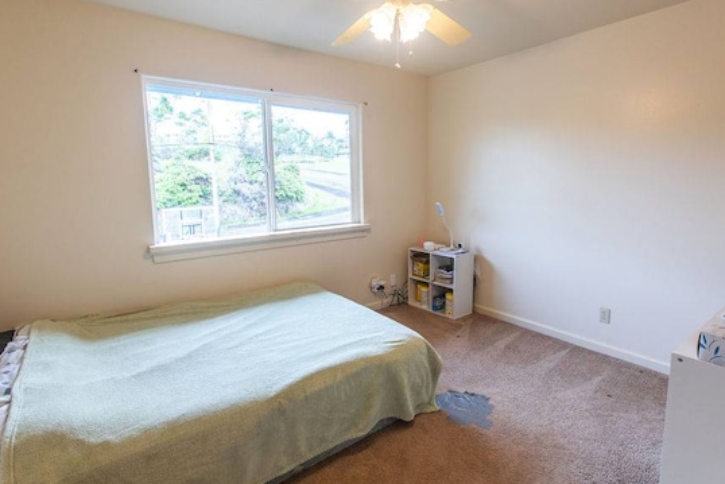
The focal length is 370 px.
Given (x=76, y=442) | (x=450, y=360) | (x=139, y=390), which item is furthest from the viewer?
(x=450, y=360)

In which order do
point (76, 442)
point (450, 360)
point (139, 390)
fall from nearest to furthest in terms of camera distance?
point (76, 442), point (139, 390), point (450, 360)

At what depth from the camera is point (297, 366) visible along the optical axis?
5.84 ft

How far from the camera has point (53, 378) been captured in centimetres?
163

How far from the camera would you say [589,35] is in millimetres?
2527

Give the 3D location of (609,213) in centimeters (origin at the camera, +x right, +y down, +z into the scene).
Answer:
(178, -21, 260)

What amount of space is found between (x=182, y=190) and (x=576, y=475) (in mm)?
2780

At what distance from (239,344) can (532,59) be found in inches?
117

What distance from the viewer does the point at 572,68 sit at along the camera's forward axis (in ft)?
8.70

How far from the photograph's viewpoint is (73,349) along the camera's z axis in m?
1.90

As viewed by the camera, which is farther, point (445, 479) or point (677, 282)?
point (677, 282)

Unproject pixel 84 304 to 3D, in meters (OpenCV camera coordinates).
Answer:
(-1.69, 0.37, 2.32)

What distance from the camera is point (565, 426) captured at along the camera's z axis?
2.00m

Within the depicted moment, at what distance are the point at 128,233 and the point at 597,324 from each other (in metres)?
3.35

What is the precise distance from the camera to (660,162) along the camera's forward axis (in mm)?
2316

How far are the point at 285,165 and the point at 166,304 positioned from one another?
4.41 feet

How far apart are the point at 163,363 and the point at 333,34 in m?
2.31

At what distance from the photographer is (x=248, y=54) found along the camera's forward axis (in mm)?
2676

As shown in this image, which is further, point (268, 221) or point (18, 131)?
point (268, 221)

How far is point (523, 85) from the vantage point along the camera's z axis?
296cm

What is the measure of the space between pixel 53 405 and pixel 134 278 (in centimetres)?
112

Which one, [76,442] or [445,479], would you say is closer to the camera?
[76,442]

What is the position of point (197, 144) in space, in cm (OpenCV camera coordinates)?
(-117, -70, 263)
